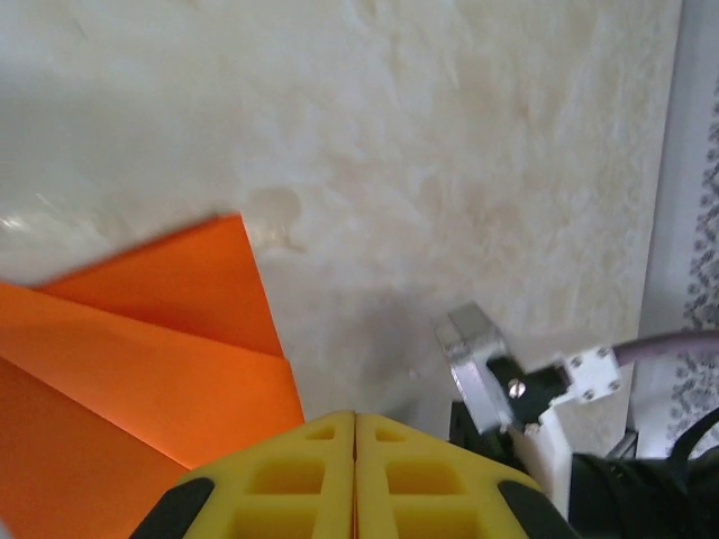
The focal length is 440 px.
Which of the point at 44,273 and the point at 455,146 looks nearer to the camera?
the point at 44,273

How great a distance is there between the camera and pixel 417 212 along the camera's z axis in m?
0.233

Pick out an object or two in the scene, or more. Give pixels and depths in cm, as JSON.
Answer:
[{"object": "paper", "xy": [147, 359], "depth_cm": 14.1}]

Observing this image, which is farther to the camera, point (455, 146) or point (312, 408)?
point (455, 146)

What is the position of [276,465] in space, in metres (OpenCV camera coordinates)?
(-0.012, 0.031, 0.072)

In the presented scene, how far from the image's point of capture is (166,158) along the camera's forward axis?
142 mm

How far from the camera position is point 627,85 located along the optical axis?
441 millimetres

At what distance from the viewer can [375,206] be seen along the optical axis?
21.0 centimetres

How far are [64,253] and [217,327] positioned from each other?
0.053 metres

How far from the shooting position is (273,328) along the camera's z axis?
0.173m

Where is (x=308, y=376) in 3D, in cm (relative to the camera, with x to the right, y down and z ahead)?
(-1.9, 4.6, 19.5)

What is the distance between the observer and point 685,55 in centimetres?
57.9

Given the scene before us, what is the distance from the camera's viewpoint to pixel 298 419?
182 millimetres

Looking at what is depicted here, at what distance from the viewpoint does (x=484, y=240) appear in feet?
0.932

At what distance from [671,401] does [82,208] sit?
2.467 ft

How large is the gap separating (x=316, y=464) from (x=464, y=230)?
0.215 m

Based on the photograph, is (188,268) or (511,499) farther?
(188,268)

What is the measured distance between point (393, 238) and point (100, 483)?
0.156 m
